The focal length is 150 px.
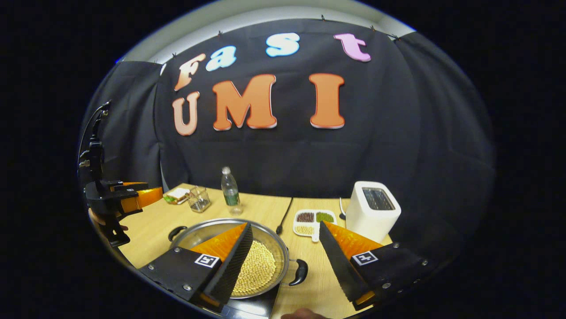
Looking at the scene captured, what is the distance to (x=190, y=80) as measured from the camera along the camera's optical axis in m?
0.52

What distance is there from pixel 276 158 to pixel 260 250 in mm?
444

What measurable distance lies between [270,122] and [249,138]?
132 mm

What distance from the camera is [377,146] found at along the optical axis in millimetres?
530

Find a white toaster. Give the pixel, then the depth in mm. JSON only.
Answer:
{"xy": [372, 210], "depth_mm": 293}

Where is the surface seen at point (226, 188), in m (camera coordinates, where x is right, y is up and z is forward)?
(-0.175, -0.057, 0.446)

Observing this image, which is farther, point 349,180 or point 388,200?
point 349,180

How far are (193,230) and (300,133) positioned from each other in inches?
21.47

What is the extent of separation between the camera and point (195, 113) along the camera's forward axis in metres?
0.61

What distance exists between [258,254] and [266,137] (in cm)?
50.3

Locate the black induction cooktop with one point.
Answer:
[258,305]

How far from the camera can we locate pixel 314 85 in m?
0.47

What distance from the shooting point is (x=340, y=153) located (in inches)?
22.76

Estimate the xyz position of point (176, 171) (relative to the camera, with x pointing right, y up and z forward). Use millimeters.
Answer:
(-712, 15, 808)

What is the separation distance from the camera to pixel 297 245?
1.200 ft

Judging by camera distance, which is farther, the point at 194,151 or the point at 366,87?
the point at 194,151

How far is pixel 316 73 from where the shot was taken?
0.44m

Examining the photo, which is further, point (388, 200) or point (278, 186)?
point (278, 186)

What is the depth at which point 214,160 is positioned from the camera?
2.349ft
